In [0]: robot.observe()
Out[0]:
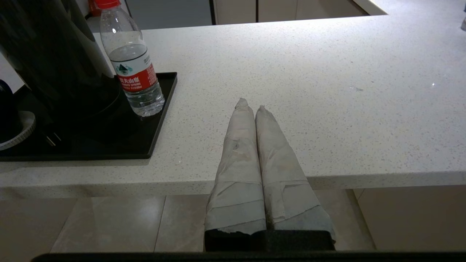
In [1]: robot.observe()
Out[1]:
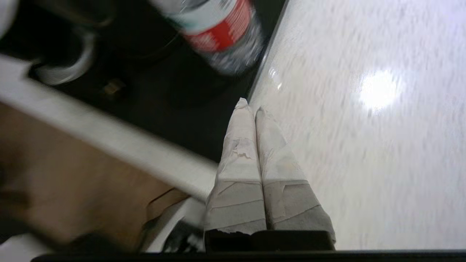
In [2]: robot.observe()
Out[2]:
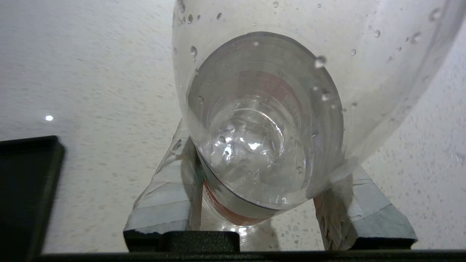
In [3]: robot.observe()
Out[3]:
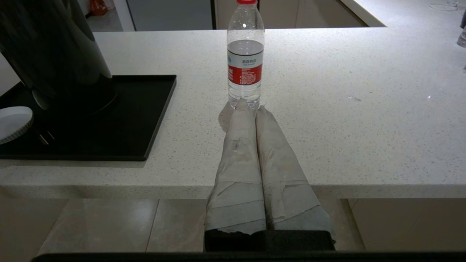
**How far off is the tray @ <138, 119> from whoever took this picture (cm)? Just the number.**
44.6

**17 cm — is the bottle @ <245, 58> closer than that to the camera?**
no

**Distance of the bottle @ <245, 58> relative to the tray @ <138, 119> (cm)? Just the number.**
23.2

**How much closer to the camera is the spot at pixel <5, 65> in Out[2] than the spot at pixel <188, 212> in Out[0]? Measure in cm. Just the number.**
87.9

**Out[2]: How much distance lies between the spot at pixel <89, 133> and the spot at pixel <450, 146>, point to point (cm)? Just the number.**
38.0

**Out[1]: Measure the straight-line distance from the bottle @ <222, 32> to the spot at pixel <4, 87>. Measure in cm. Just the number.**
45.2

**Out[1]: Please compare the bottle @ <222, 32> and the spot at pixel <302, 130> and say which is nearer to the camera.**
bottle @ <222, 32>

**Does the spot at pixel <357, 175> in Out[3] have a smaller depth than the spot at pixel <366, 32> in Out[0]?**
yes

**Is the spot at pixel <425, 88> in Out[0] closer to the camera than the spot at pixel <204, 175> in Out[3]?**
no

